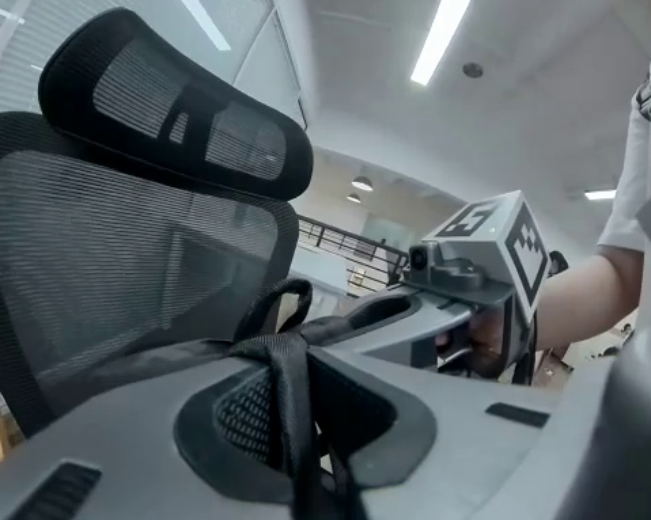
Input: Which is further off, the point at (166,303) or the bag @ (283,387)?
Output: The point at (166,303)
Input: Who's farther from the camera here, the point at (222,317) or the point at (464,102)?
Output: The point at (464,102)
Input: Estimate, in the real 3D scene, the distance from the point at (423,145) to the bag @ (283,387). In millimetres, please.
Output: 3664 millimetres
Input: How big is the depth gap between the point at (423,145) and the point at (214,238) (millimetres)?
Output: 2540 millimetres
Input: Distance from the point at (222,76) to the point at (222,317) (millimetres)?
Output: 1265 millimetres
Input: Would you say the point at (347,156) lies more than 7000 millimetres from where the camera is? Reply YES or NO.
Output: NO
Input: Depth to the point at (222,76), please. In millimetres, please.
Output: 797 millimetres
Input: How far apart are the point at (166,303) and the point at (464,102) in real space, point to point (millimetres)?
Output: 4002 millimetres
